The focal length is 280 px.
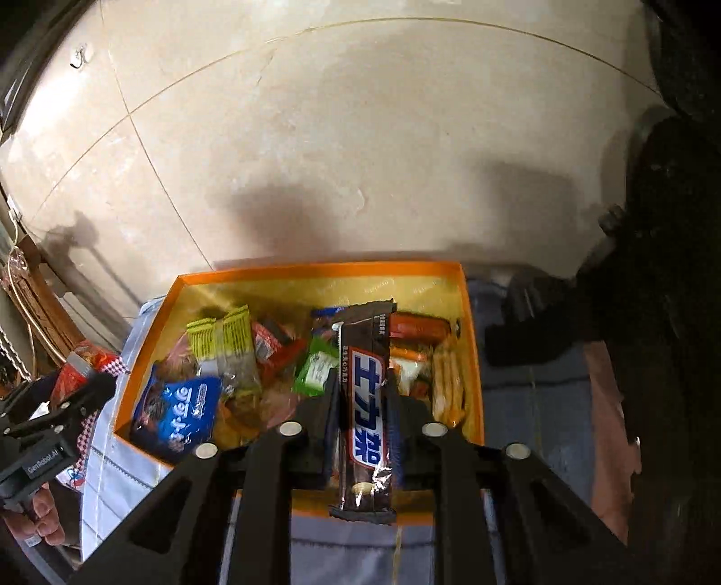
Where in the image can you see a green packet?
(316,367)

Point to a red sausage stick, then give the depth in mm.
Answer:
(419, 326), 268 mm

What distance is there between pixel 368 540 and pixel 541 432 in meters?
0.219

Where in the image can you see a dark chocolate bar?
[367, 405]

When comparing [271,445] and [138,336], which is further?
[138,336]

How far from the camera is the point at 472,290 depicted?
346 millimetres

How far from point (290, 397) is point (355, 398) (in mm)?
166

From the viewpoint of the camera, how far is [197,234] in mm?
344

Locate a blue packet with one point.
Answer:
(185, 414)

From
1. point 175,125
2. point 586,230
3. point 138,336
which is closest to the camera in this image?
point 175,125

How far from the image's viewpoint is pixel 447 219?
11.59 inches

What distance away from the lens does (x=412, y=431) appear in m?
0.076

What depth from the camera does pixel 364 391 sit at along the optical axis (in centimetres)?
10.3

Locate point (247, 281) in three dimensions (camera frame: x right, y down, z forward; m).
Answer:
(-0.136, -0.028, 0.310)

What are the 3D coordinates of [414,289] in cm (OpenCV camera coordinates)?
(5.7, -1.6, 29.0)

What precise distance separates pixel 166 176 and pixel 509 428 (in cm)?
51.9

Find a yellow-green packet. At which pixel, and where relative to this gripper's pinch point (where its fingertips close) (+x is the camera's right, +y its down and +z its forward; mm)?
(221, 338), offset (-141, -3, 122)

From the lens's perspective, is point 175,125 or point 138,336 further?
point 138,336

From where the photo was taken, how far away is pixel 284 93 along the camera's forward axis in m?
0.201

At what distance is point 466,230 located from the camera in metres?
0.301

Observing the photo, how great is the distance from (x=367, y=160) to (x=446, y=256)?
15.4 cm

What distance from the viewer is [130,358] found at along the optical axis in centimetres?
36.7
